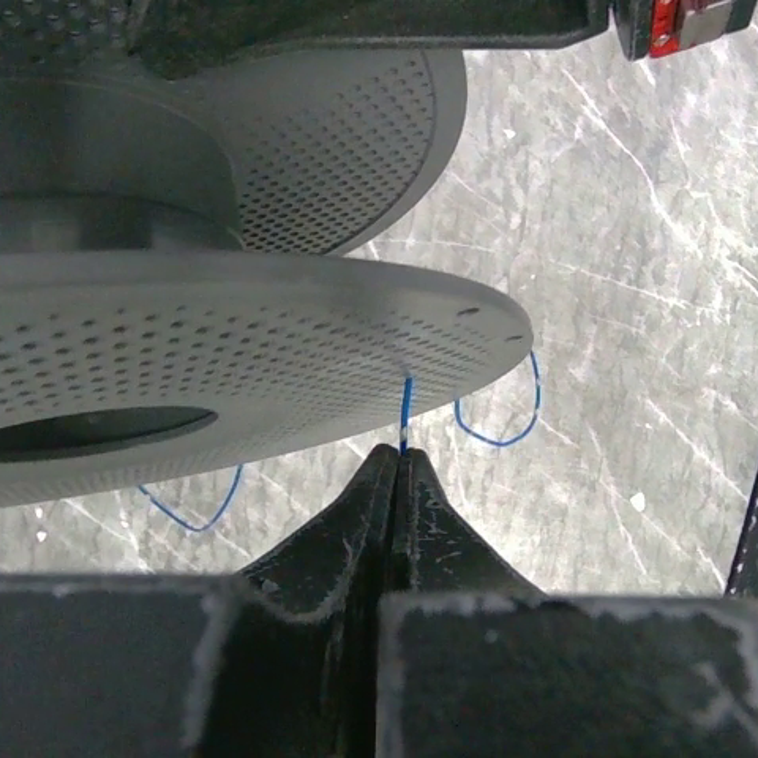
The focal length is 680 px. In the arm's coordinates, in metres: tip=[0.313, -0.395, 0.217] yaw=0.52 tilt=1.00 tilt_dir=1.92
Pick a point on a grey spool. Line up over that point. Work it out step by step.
Grey spool: pixel (191, 362)
Spot straight below the gripper: (317, 452)
Error right in the picture ≈ -0.041 m
Error up in the picture ≈ 0.017 m
Picture right, in the arm's axes = (cos(yaw), sin(yaw)) = (cos(0.52), sin(0.52)) = (0.868, 0.497)
Picture up, in the arm's axes = (-sin(yaw), cos(yaw)) = (-0.497, 0.868)
Move = error right × picture right + error up × picture up = -0.041 × (0.868, 0.497) + 0.017 × (-0.497, 0.868) = (-0.044, -0.006) m
New position = tip + move = (0.313, -0.395) + (-0.044, -0.006) = (0.269, -0.401) m
Length of the move = √((-0.044)² + (-0.006)²) = 0.044 m
Lined up already (within 0.02 m)? 0.044 ≥ 0.02, so no
